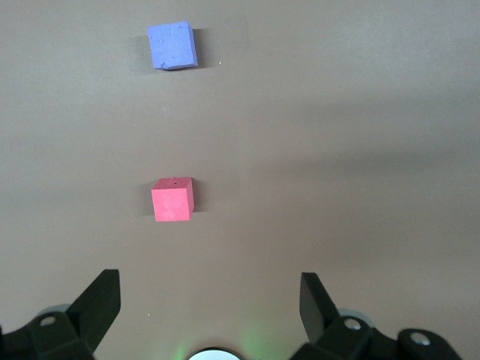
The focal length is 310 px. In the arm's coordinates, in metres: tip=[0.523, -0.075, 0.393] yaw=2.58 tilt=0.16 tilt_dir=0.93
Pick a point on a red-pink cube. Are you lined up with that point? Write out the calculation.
Red-pink cube: pixel (172, 193)
Spot straight below the gripper: (226, 154)
Gap right in the image ≈ -0.092 m
Gap up in the image ≈ -0.055 m
Image right, in the arm's axes = (cos(yaw), sin(yaw)) = (cos(2.58), sin(2.58)) = (-0.846, 0.533)
Image up, in the arm's axes = (-sin(yaw), cos(yaw)) = (-0.533, -0.846)
Move = gap right × image right + gap up × image up = -0.092 × (-0.846, 0.533) + (-0.055) × (-0.533, -0.846) = (0.107, -0.003) m
Goal = tip + move = (0.523, -0.075) + (0.107, -0.003) = (0.630, -0.078) m
Distance to move = √(0.107² + (-0.003)²) = 0.107 m
Lined up (within 0.02 m)? 0.107 ≥ 0.02, so no
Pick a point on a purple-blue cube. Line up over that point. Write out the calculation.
Purple-blue cube: pixel (172, 39)
Spot straight below the gripper: (226, 154)
Gap right in the image ≈ -0.074 m
Gap up in the image ≈ 0.184 m
Image right, in the arm's axes = (cos(yaw), sin(yaw)) = (cos(2.58), sin(2.58)) = (-0.846, 0.533)
Image up, in the arm's axes = (-sin(yaw), cos(yaw)) = (-0.533, -0.846)
Move = gap right × image right + gap up × image up = -0.074 × (-0.846, 0.533) + 0.184 × (-0.533, -0.846) = (-0.035, -0.195) m
Goal = tip + move = (0.523, -0.075) + (-0.035, -0.195) = (0.488, -0.270) m
Distance to move = √((-0.035)² + (-0.195)²) = 0.198 m
Lined up already (within 0.02 m)? 0.198 ≥ 0.02, so no
